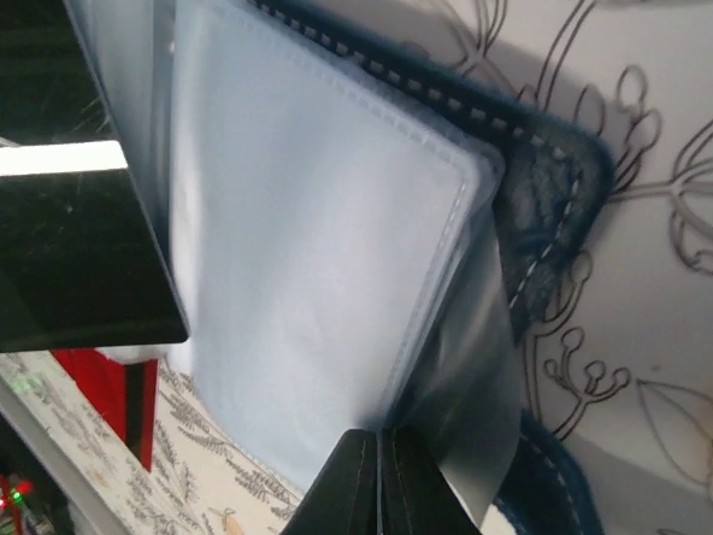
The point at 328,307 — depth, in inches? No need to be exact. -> 3 in or so.
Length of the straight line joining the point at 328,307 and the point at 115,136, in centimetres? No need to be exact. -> I get 5 cm.
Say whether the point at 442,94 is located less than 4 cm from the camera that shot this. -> No.
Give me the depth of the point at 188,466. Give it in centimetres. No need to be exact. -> Maybe 18 cm.
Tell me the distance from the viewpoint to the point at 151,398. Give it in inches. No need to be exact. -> Its depth is about 7 in.
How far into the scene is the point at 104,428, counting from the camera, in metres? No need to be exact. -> Depth: 0.23 m.
